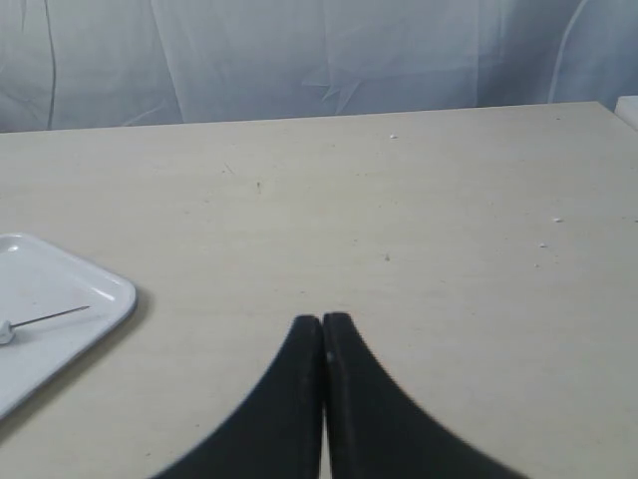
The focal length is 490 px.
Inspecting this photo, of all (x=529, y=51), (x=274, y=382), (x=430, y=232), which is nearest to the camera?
(x=274, y=382)

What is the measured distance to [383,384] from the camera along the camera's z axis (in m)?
0.08

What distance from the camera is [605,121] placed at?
1.967 feet

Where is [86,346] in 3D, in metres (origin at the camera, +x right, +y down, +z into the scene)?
(-0.160, 0.089, 0.343)

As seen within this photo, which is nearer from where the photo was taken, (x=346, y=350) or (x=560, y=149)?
(x=346, y=350)

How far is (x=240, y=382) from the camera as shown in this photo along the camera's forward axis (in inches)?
12.49

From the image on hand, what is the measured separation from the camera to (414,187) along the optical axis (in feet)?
1.65

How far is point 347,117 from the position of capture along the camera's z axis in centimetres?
66.1

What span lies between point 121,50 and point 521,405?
69.8cm

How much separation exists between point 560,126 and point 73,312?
55.7 cm

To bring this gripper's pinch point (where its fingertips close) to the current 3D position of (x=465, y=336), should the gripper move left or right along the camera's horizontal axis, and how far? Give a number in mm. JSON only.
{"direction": "right", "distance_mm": 99}

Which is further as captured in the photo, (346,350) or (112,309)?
(112,309)

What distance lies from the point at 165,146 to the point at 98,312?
29.4 cm

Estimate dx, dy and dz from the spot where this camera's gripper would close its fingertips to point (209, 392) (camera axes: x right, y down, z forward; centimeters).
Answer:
(-7.0, 7.7, 19.2)

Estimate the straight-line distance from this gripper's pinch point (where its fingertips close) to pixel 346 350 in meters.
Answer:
0.03

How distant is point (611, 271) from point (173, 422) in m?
0.33

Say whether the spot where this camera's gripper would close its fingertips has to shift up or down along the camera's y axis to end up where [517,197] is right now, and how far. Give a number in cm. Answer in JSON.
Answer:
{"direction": "up", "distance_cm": 5.4}

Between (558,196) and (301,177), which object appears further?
(301,177)

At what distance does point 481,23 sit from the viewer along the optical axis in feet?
2.20

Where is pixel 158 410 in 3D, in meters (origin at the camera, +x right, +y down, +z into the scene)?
(-0.098, 0.118, 0.304)

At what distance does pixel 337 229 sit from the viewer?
44.9 cm

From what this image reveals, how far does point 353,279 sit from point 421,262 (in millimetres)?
59

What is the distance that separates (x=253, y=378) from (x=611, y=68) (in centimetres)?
66.6

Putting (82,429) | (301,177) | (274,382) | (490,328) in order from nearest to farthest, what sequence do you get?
(274,382) < (82,429) < (490,328) < (301,177)

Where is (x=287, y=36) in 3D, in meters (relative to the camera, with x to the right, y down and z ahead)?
(-0.042, -0.256, 0.697)

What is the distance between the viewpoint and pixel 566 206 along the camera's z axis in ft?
1.50

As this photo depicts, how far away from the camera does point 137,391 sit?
31.6 centimetres
